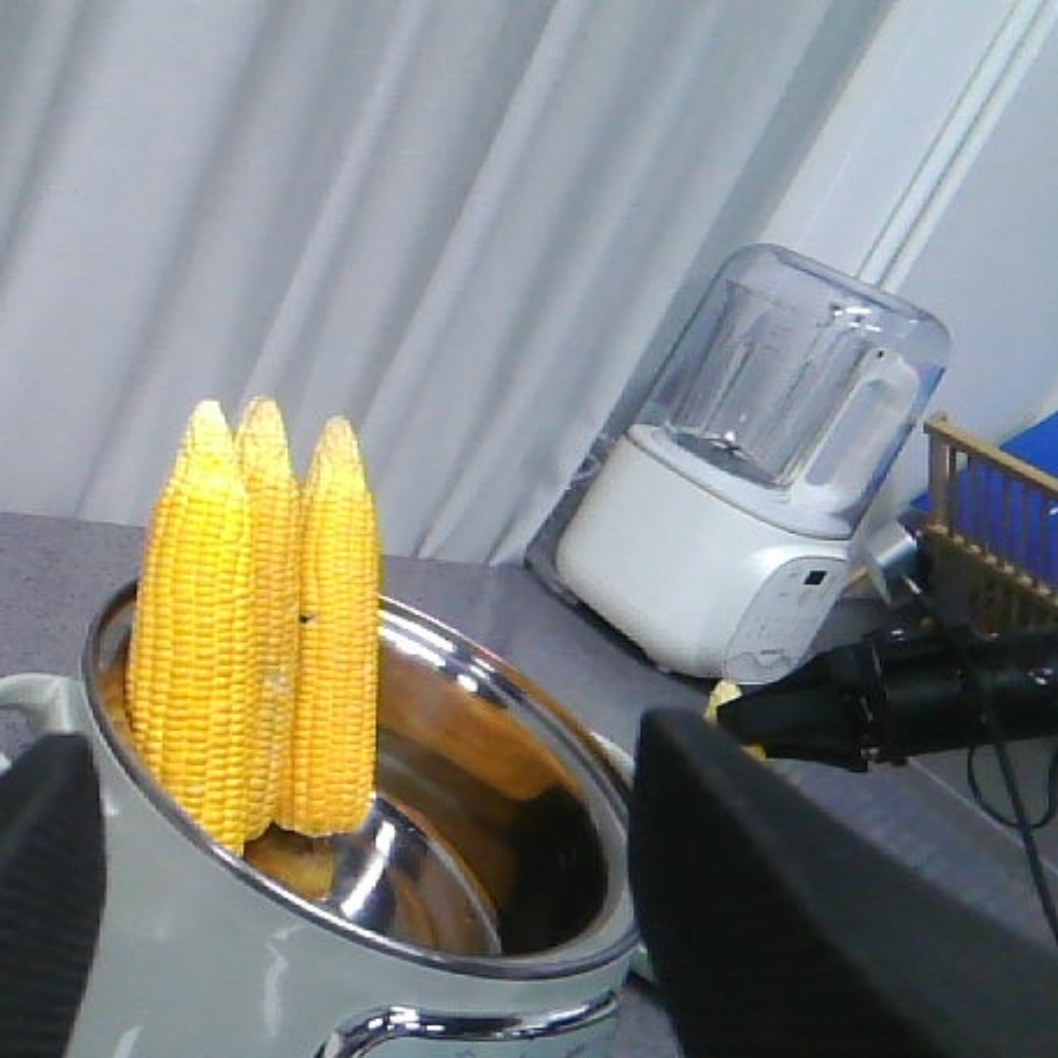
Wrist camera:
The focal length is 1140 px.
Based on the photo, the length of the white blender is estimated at 0.359 m.
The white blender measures 0.215 m across.
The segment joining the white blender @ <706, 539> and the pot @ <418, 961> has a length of 0.687 m.
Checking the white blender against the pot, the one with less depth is the pot.
